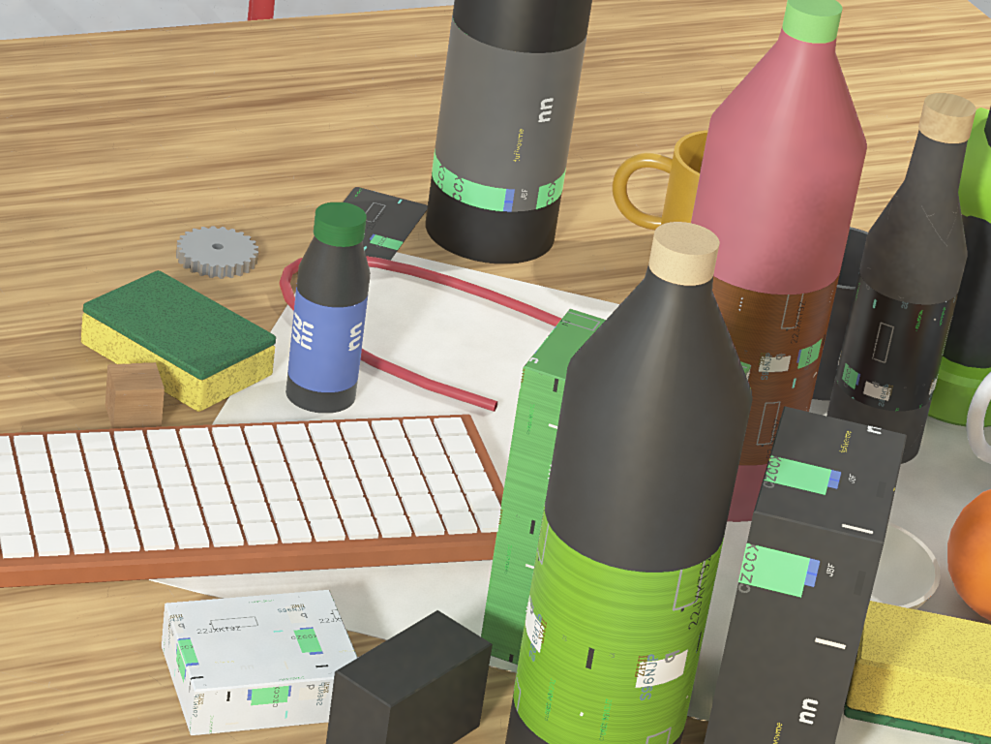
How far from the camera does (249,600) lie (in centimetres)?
148.3

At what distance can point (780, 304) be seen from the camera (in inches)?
62.04

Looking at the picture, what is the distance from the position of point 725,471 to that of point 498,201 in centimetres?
56.2

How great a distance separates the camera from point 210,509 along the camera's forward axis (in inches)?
61.77

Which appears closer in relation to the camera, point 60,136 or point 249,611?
point 249,611

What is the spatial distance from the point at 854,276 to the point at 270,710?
54.9 cm

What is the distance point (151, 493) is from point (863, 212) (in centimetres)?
64.9

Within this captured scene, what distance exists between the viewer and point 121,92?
6.611ft

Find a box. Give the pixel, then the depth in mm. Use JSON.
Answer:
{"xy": [255, 660], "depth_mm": 1442}

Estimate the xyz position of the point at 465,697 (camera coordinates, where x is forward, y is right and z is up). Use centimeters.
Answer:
(143.9, -1.5, -16.5)

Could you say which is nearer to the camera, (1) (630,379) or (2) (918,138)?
(1) (630,379)

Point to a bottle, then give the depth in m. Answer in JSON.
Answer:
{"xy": [329, 312], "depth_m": 1.659}

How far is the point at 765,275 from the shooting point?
5.137 ft

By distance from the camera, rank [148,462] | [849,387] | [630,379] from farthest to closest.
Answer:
1. [849,387]
2. [148,462]
3. [630,379]

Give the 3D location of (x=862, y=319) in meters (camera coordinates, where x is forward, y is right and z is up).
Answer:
(1.687, 0.219, 0.031)

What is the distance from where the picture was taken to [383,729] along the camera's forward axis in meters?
1.393

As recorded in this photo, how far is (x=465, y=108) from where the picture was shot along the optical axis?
182.7 cm

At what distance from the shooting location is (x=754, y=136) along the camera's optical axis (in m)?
1.535
